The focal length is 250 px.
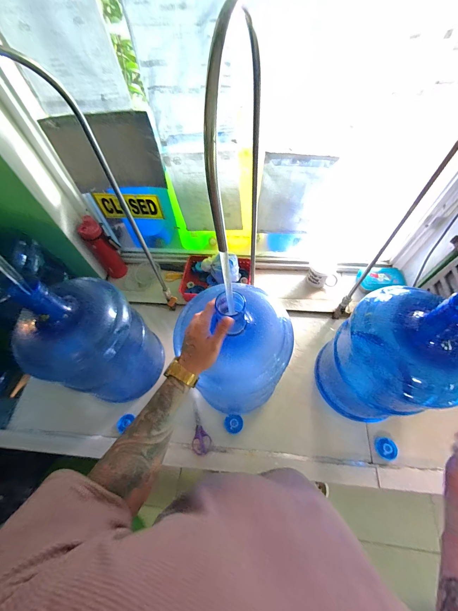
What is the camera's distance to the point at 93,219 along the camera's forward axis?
872 mm

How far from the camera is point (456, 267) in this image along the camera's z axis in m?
0.733

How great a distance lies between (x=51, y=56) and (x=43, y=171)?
0.302m

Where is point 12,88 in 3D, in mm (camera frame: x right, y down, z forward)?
(-536, -537, 624)

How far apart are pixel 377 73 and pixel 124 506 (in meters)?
0.950

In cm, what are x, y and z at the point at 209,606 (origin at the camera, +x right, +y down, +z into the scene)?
(-1.4, 21.0, 17.5)

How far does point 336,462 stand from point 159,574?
2.150ft

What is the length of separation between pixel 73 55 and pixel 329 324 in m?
1.008

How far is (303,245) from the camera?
0.970 m

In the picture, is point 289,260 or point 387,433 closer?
point 387,433

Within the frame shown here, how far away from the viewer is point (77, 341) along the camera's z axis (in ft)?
1.709

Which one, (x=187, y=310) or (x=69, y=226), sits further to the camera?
(x=69, y=226)

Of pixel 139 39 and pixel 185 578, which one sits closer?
pixel 185 578

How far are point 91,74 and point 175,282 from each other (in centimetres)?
63.4

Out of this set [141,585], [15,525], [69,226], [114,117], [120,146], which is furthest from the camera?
[69,226]

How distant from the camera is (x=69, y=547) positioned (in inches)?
8.71

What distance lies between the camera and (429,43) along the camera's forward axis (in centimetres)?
49.3

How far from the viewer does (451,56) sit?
0.500 m

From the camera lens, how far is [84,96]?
603 mm

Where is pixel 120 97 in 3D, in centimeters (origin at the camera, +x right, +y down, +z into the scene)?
(-26.2, -50.5, 61.0)

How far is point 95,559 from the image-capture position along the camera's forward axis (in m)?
0.204

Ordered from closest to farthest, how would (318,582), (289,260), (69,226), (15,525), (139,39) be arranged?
(318,582)
(15,525)
(139,39)
(69,226)
(289,260)

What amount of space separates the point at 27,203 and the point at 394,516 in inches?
74.49
